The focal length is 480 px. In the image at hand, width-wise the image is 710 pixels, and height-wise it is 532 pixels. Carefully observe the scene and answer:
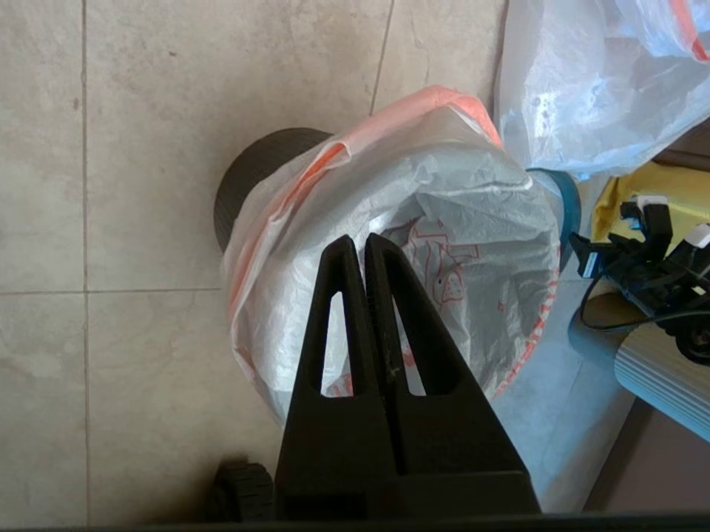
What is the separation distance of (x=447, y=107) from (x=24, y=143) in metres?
0.381

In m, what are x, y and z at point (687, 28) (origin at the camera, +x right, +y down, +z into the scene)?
(0.335, -0.241, 0.510)

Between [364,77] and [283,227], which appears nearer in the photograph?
[283,227]

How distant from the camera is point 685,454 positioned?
108.2cm

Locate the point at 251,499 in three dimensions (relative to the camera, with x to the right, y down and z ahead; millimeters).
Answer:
(-132, 295, 594)

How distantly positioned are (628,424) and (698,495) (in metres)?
0.181

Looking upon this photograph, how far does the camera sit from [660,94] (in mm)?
573

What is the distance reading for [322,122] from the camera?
21.45 inches

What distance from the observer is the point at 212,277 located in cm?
55.6

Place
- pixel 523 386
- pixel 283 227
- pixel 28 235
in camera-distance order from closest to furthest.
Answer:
pixel 283 227 → pixel 28 235 → pixel 523 386

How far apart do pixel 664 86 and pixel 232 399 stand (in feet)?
2.116

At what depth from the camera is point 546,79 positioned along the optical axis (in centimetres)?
57.3

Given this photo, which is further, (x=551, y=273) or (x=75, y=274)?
(x=75, y=274)

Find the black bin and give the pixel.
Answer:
(248, 178)

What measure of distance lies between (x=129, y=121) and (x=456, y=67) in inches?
15.03

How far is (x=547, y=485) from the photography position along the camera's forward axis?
3.765 ft

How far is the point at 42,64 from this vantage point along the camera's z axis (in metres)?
0.413

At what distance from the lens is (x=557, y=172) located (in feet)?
2.344
